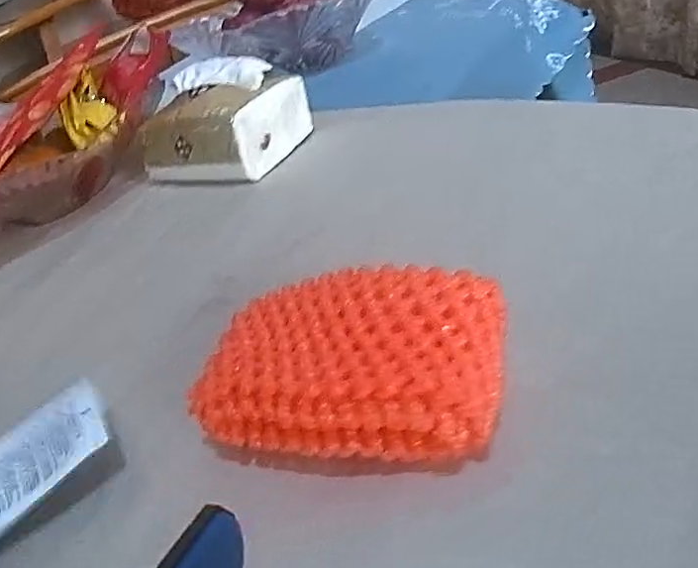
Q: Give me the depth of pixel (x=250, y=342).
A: ~22.8 cm.
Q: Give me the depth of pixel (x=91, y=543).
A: ~21.0 cm.
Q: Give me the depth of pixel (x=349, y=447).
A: ~19.4 cm.
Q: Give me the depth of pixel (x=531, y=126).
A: ~40.8 cm.
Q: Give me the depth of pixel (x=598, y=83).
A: ~187.4 cm.
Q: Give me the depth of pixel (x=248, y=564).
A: ~18.6 cm.
